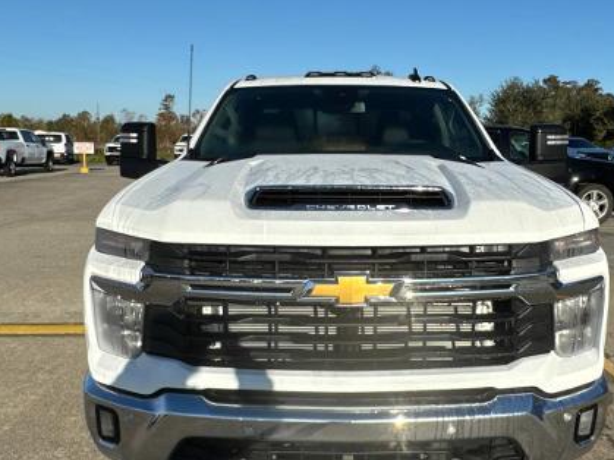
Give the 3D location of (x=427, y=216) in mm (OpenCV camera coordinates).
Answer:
(428, -49, 2406)

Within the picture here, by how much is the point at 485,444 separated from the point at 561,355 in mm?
456

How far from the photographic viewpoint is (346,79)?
182 inches

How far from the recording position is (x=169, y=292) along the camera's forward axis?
2414 millimetres

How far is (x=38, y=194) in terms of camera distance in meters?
19.0

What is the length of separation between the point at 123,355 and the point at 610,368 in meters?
3.55

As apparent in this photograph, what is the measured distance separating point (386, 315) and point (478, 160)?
5.30 ft

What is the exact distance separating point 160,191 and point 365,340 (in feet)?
3.50

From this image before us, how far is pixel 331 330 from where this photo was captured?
243 cm

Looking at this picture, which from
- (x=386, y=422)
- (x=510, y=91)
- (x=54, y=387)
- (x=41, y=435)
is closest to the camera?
(x=386, y=422)

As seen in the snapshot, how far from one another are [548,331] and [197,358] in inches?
50.5

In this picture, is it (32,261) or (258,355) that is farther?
(32,261)

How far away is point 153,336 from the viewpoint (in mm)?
2474

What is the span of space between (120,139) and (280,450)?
7.87 feet

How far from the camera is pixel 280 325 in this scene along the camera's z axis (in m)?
2.43

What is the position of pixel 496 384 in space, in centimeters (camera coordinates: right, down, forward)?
(67, 55, 236)

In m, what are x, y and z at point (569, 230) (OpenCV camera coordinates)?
(0.98, 0.00, 2.50)

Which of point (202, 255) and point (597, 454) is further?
point (597, 454)

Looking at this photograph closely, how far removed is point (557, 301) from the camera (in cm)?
243

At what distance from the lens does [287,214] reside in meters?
2.41

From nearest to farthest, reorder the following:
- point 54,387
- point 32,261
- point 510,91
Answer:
point 54,387 → point 32,261 → point 510,91

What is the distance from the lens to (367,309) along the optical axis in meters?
2.40
